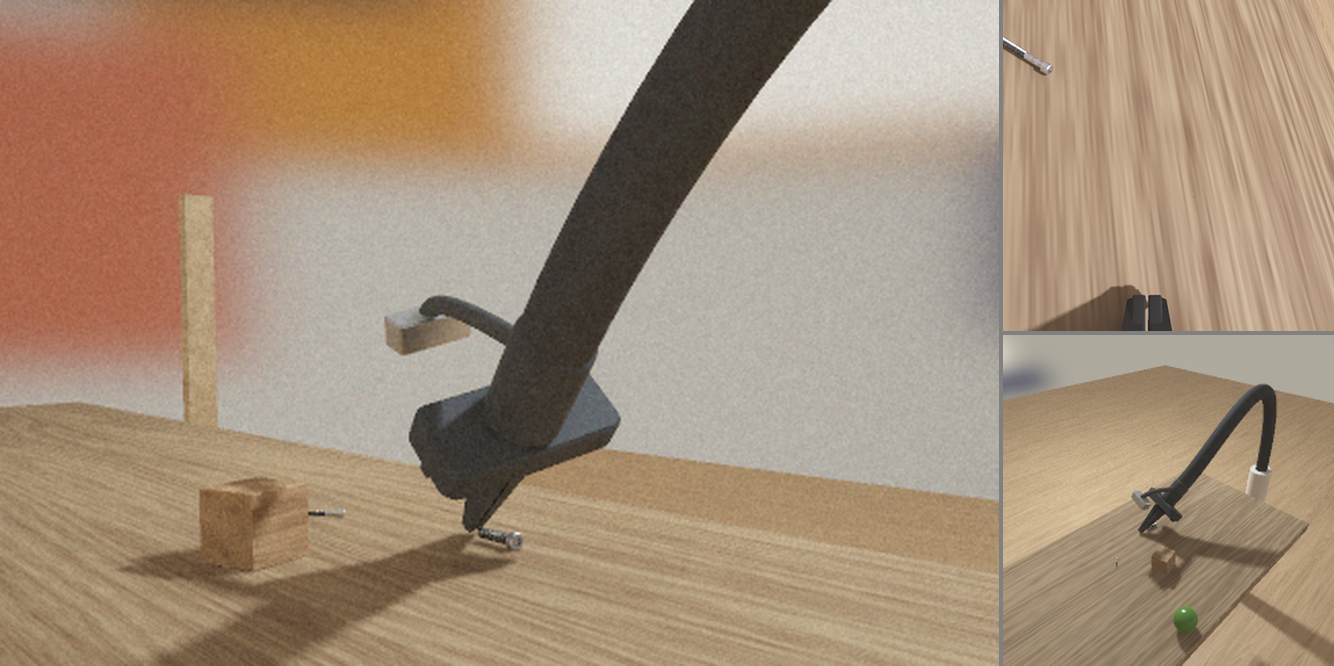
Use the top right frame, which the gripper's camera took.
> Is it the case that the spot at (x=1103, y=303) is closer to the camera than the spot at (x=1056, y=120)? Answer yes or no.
Yes
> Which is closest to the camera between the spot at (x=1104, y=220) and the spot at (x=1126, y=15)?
The spot at (x=1104, y=220)
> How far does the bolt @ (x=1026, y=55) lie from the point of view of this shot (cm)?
About 14.9 centimeters
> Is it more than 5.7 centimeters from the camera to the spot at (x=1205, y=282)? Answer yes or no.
Yes
